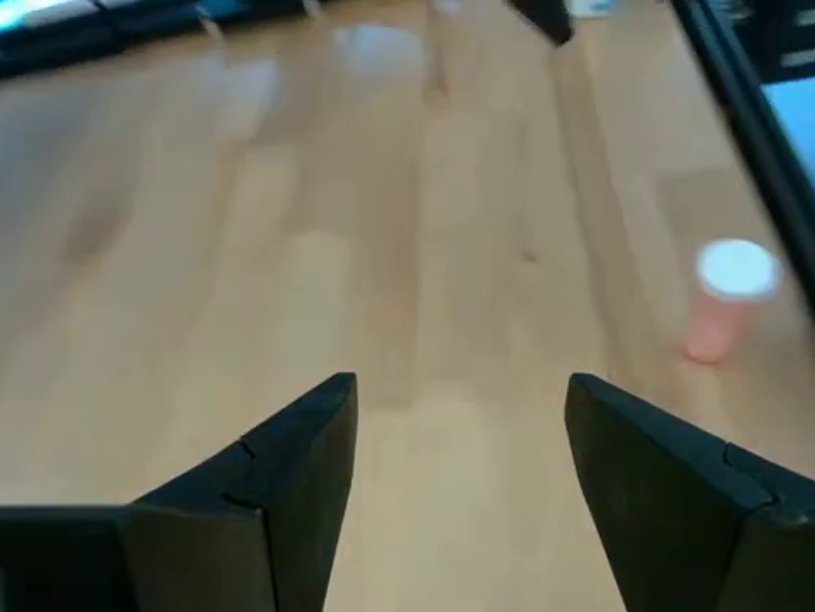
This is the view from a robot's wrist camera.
Q: lateral offset of the pink bottle near (736,262) from the gripper fingers?
A: left 4.6 inches
B: right 4.6 inches
A: B
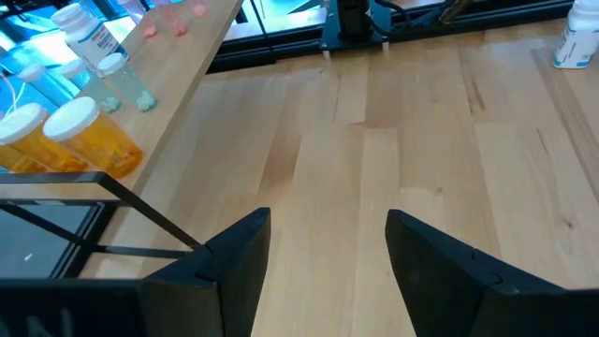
Q: lateral offset of the round white cap near (32,73) from the gripper fingers?
A: right 13.1 inches
B: left 13.1 inches
A: B
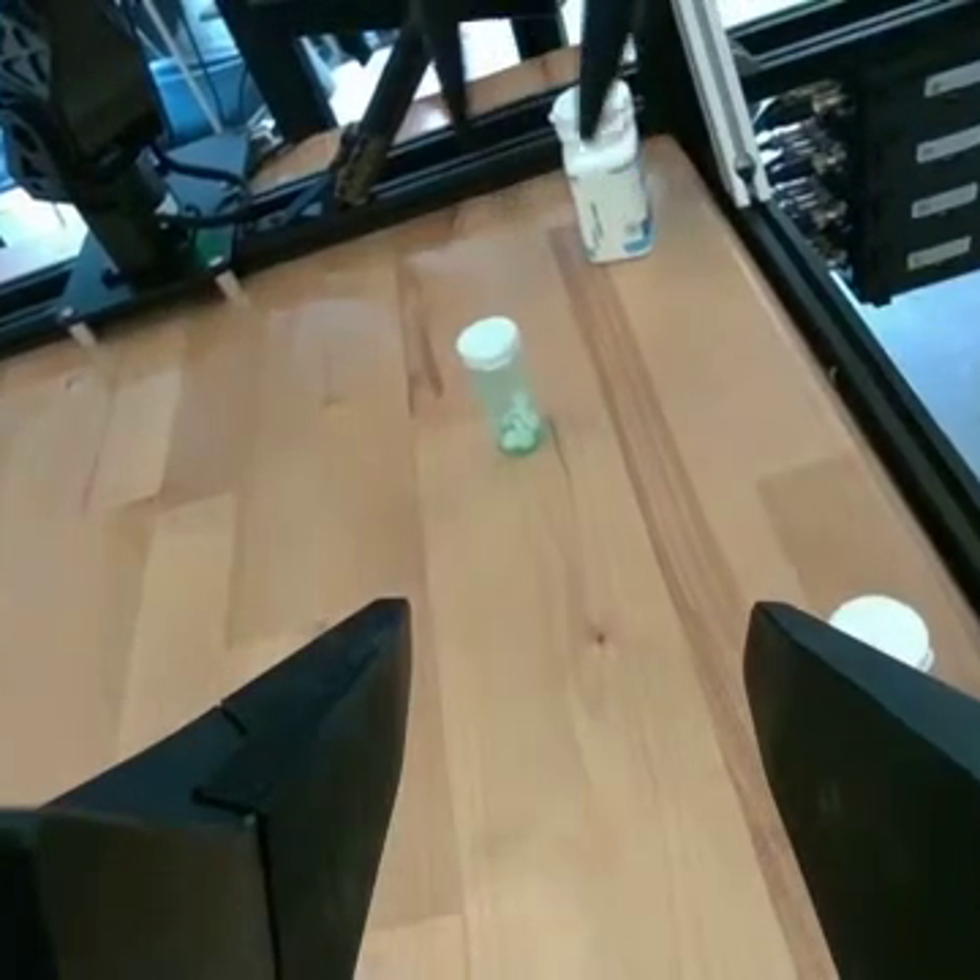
Q: lateral offset of the pale green translucent bottle near (488,344) from the gripper fingers (inches)?
A: left 0.6 inches
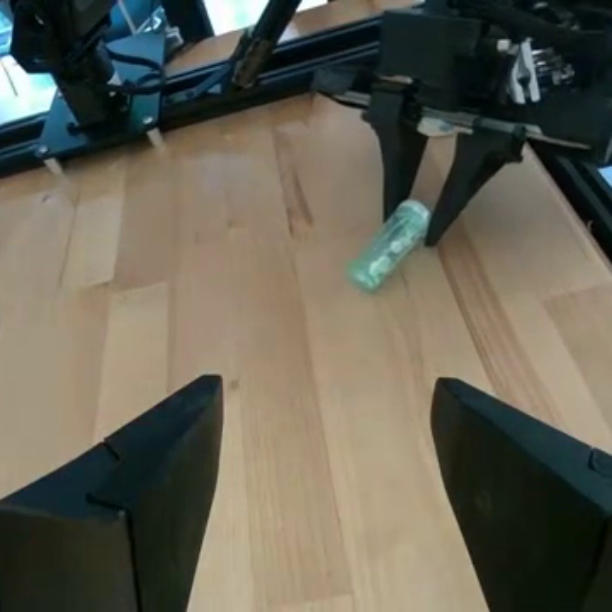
Q: lateral offset of the pale green translucent bottle near (402,235) from the gripper fingers?
A: left 2.6 inches
B: right 2.6 inches
A: B
